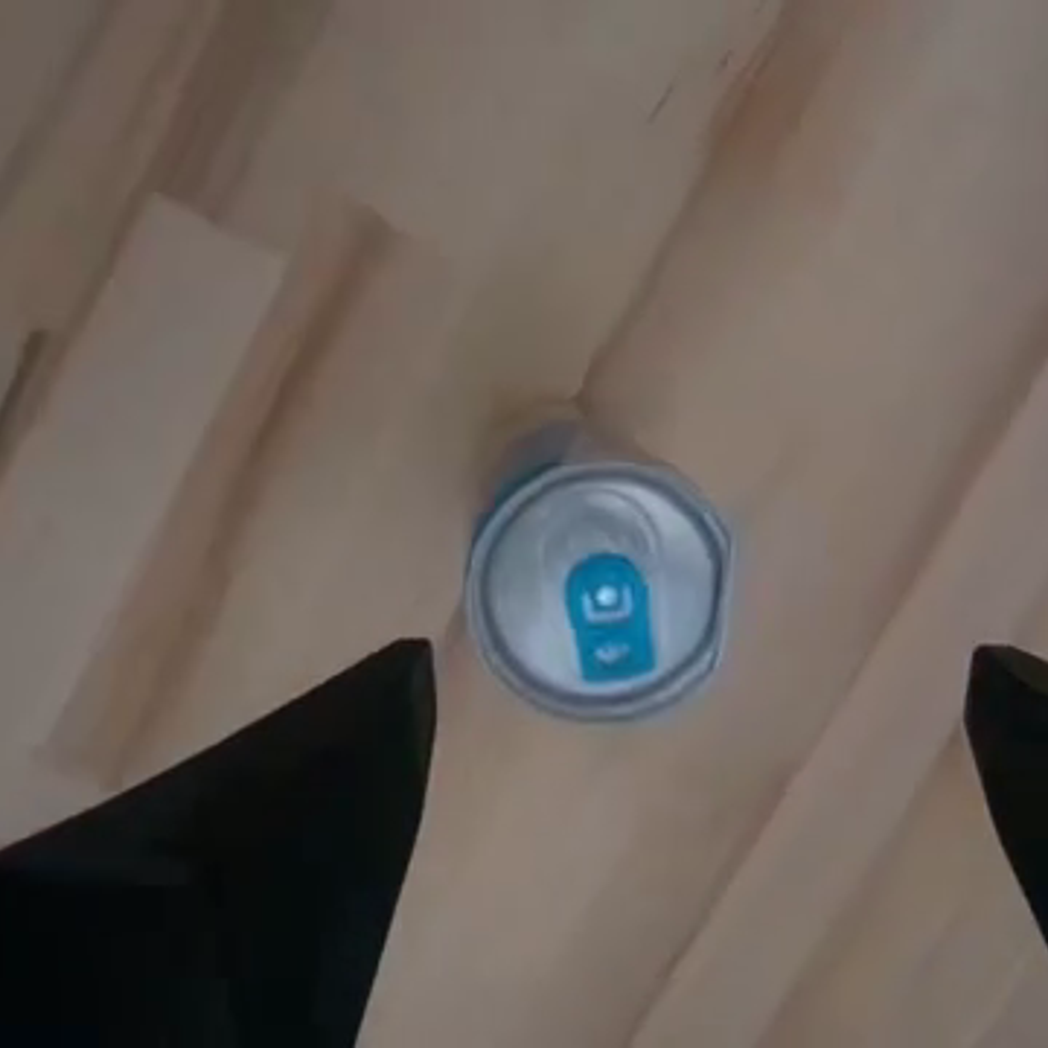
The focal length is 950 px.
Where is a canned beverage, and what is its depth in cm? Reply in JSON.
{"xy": [598, 566], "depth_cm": 17.3}
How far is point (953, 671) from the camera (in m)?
0.347
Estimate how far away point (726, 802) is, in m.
0.342
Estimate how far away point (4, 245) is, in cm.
26.1
